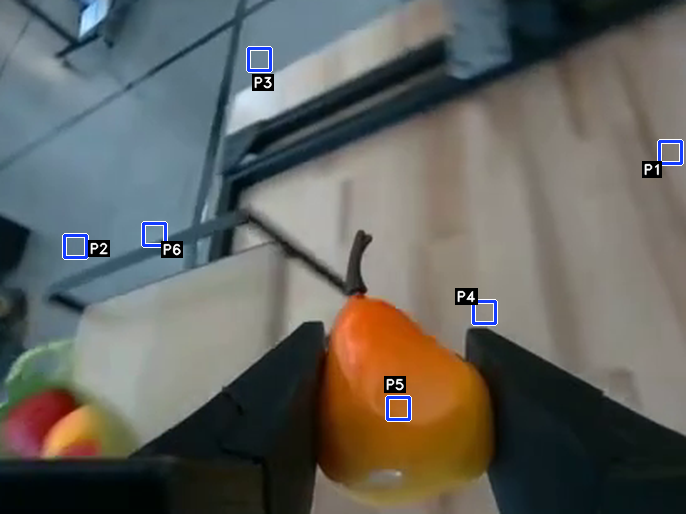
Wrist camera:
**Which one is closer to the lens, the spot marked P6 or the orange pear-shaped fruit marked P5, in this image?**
orange pear-shaped fruit marked P5

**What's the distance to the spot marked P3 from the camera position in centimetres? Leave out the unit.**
262

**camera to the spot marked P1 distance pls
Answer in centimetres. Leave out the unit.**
37

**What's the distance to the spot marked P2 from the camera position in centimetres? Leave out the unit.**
278

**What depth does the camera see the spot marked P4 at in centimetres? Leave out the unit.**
39

